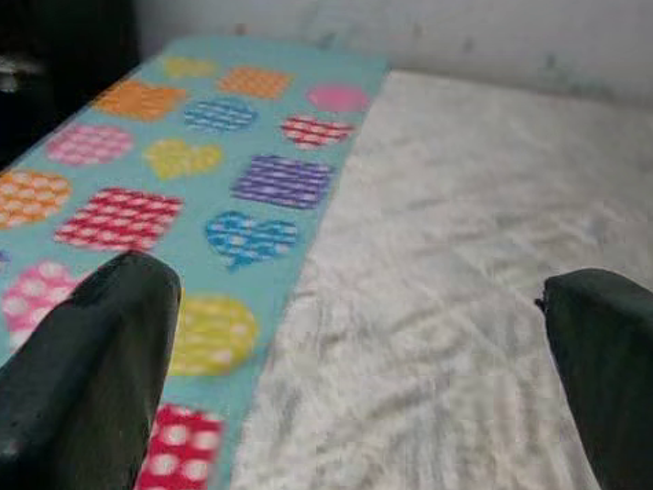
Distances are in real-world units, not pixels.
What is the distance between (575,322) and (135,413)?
70mm

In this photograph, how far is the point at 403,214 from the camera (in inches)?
31.62

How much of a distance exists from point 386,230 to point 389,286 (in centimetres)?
11.6

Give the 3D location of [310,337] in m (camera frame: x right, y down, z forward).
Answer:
(-0.017, 0.099, 0.597)

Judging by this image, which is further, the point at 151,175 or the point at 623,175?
the point at 623,175

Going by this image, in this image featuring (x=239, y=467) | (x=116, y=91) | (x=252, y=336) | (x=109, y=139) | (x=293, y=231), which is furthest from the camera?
(x=116, y=91)

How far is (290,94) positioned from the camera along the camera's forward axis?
1.080 metres

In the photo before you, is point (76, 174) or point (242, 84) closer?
point (76, 174)

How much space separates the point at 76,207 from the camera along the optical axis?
0.747m

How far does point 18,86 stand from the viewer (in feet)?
3.652

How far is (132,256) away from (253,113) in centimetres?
95.1

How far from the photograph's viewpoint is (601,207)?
85.8cm

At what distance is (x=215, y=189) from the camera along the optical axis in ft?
2.648

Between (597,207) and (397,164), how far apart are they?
0.309 metres

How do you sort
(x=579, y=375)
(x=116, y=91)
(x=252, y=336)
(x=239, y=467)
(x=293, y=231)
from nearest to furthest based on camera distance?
(x=579, y=375)
(x=239, y=467)
(x=252, y=336)
(x=293, y=231)
(x=116, y=91)

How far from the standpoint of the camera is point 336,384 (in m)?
0.549

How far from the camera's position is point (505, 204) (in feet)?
2.769

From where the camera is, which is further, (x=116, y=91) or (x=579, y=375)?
(x=116, y=91)

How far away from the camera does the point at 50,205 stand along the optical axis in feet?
2.443

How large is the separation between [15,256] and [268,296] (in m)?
0.307

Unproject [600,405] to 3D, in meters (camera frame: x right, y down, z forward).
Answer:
(0.041, 0.024, 0.084)

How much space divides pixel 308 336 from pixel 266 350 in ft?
0.165

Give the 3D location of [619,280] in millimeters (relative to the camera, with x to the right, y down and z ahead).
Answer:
(47, 6, 90)
